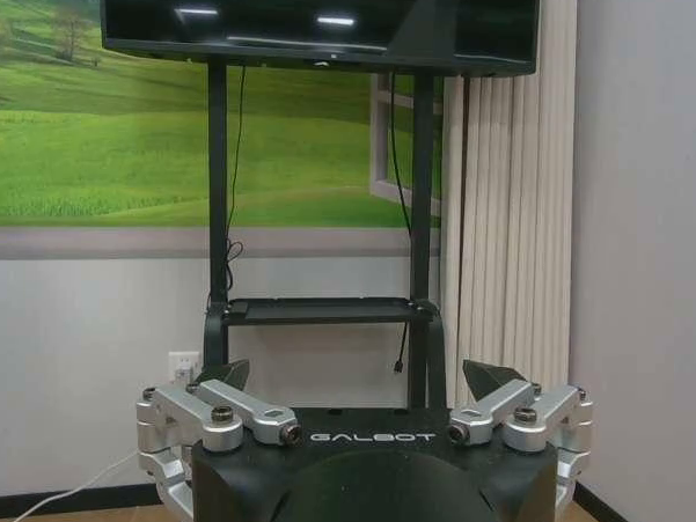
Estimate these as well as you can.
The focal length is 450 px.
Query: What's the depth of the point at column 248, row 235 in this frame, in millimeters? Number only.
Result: 1214
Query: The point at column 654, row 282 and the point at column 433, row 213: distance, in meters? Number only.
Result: 0.55
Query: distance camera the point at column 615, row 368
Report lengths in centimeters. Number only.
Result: 116
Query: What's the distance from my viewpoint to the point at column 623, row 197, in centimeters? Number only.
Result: 112
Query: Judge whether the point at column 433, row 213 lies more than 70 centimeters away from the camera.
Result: Yes.
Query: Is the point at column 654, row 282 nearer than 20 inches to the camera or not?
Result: No.
